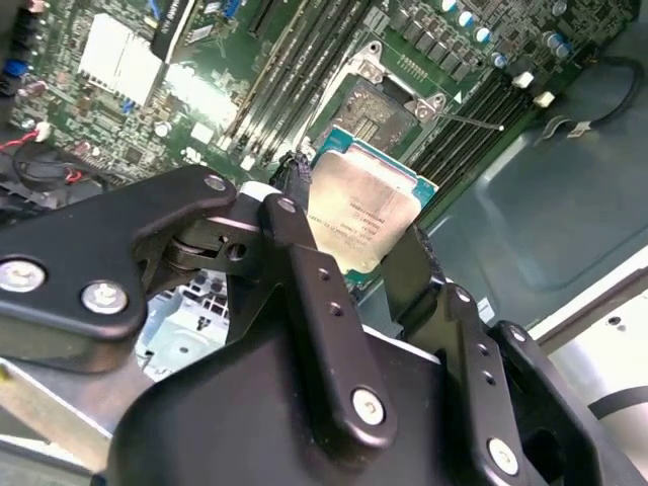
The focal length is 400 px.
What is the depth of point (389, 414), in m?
0.064
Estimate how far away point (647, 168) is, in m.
0.186
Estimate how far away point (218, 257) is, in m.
0.106
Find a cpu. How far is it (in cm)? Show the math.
Location: (365, 214)
Endpoints: (312, 180), (400, 235)
Apparent span = √((400 - 312)² + (235 - 180)²) = 104 px
Real span ≈ 4.0 cm
Depth = focal length · real span / apparent span = 400 · 4.0 / 104 = 15.4 cm
